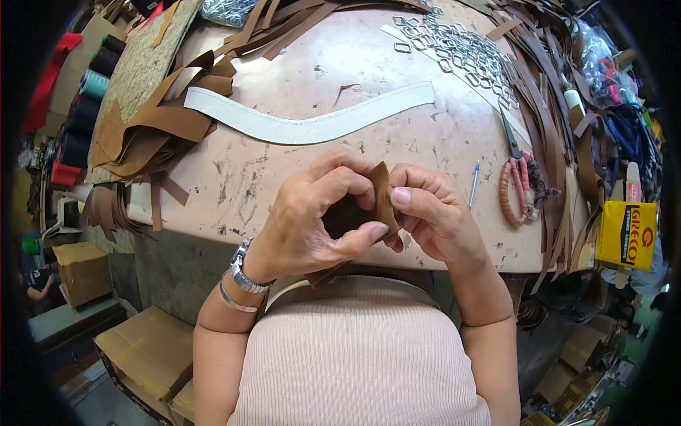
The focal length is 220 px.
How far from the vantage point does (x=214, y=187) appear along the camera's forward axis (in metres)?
0.24

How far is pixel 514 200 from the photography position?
250 mm

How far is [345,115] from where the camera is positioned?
0.24 m

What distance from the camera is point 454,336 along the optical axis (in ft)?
0.72

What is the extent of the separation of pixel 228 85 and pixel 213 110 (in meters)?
0.04

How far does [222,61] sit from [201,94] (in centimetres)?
6.9

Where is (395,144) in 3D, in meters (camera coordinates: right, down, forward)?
(0.060, -0.085, 0.247)

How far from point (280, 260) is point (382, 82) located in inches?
9.53

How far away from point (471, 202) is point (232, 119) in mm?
325

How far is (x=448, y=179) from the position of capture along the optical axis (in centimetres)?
15.3

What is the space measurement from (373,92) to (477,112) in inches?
6.11

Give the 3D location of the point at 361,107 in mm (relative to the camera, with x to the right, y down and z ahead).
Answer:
(20, -131, 241)

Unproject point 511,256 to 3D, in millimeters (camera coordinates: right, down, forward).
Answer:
(255, 63, 257)

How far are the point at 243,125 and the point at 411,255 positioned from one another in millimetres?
261

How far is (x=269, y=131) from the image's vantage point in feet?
0.78

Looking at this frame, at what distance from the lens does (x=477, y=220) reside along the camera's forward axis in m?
0.25

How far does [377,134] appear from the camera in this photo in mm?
246

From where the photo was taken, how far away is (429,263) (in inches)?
10.04
